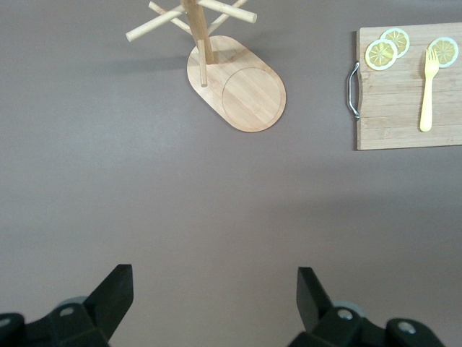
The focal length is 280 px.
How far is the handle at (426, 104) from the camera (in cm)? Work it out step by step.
Actual span: about 10.1 cm
Edges: (426, 79), (426, 131)
Apparent span = 131 - 79 = 52 px
Depth = focal length * actual span / apparent span = 280 * 10.1 / 52 = 54.4 cm
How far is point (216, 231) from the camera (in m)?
0.601
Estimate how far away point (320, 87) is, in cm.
57.1
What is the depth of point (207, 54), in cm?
50.7
